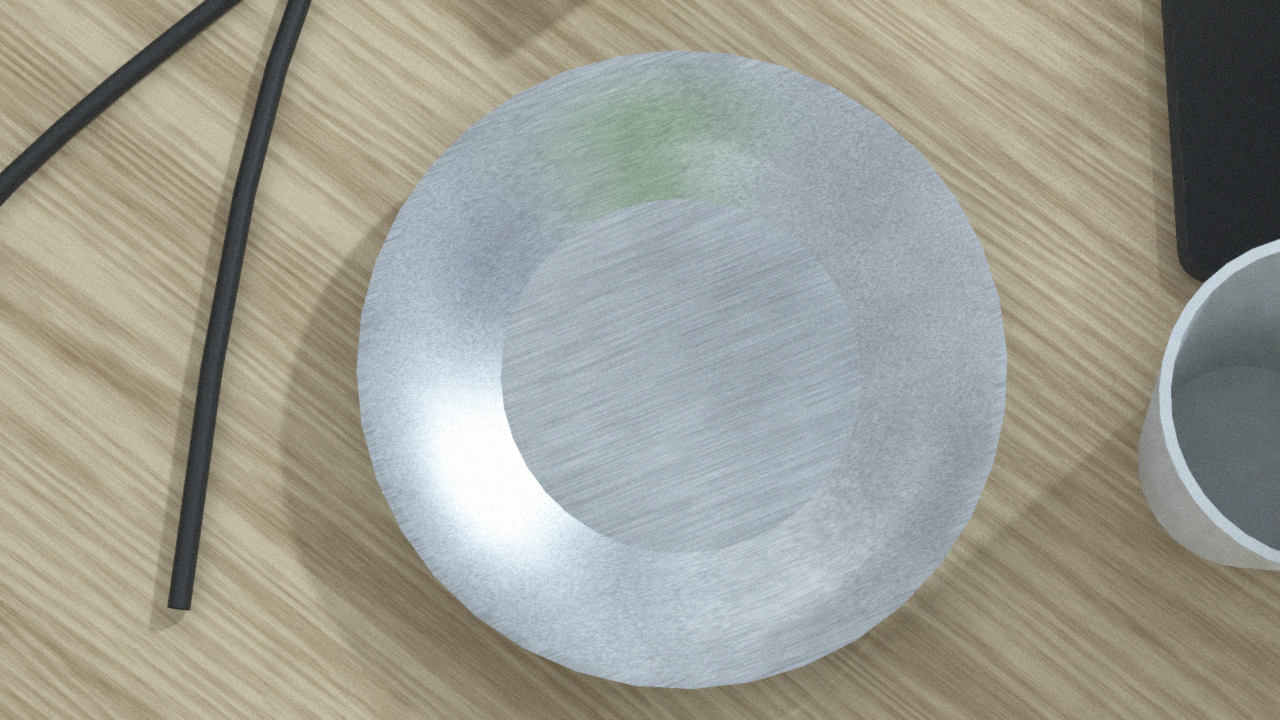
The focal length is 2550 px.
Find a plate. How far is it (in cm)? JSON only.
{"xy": [682, 369], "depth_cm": 75.0}
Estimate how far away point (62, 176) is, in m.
0.766
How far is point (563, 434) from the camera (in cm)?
74.7
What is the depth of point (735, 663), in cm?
71.7
